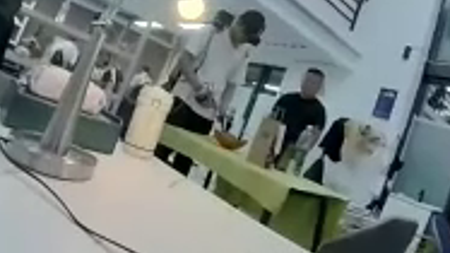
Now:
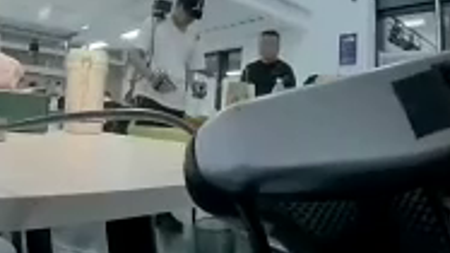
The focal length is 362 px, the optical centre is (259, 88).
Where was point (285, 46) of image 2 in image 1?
[325, 86]
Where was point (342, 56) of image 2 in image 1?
[378, 109]
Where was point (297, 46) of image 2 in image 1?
[336, 86]
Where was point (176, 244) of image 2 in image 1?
hidden
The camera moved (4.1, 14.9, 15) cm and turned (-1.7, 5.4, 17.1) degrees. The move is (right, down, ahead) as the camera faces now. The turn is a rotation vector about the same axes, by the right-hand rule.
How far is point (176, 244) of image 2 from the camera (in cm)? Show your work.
In image 1: hidden, so can't triangulate
Depth by eye ≈ 219.1 cm
